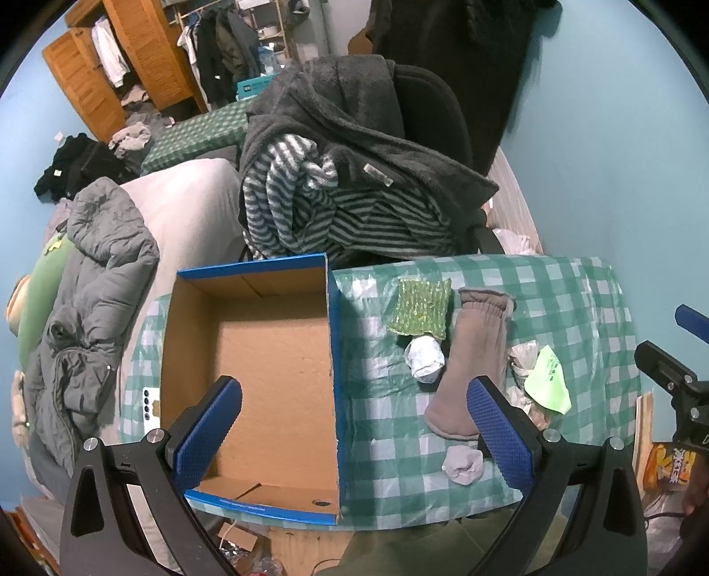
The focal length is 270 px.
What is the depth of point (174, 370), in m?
0.304
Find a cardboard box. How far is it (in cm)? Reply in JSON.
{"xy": [265, 367], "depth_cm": 38.0}
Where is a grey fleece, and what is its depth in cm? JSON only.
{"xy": [354, 115], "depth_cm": 42.3}
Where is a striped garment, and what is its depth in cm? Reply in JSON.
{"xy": [309, 208], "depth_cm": 54.9}
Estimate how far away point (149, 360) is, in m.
0.394
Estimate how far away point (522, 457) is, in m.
0.061
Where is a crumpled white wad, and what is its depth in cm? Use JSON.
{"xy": [425, 359], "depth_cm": 31.7}
